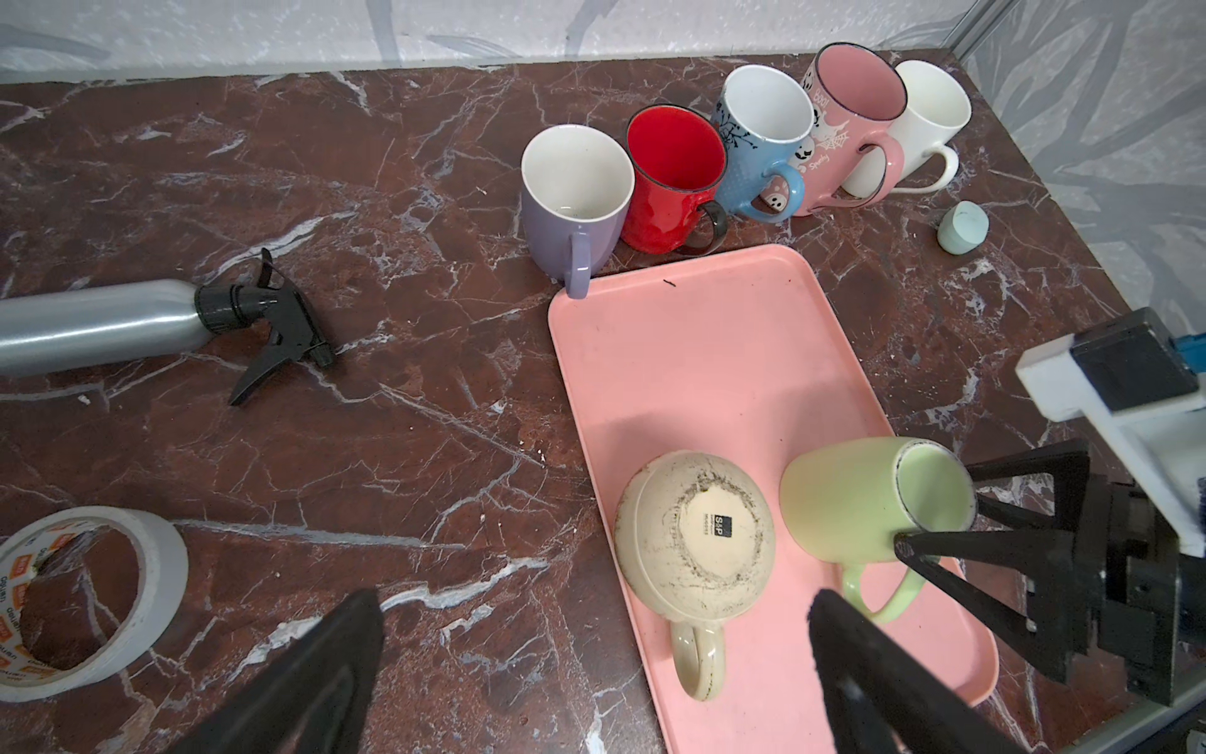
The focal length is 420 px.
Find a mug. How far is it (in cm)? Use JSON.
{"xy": [575, 166], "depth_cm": 35.5}
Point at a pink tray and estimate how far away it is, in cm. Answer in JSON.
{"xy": [713, 362], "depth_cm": 38.0}
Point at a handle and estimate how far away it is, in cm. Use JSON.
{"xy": [697, 642], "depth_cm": 24.8}
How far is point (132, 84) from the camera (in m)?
0.382
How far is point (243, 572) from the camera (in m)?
0.276
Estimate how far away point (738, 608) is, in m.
0.240
